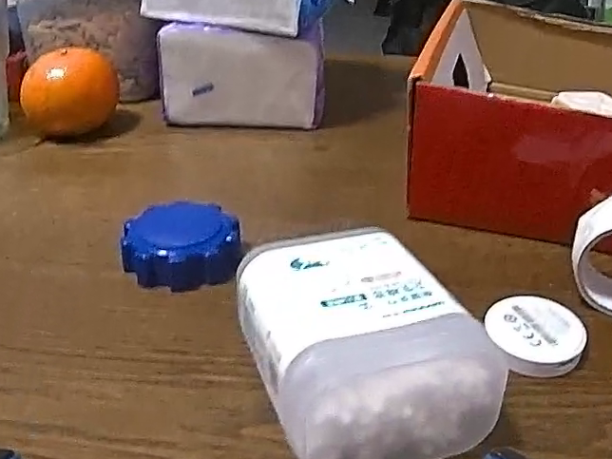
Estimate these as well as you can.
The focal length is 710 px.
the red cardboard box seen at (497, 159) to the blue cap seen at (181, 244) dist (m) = 0.145
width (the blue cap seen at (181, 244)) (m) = 0.051
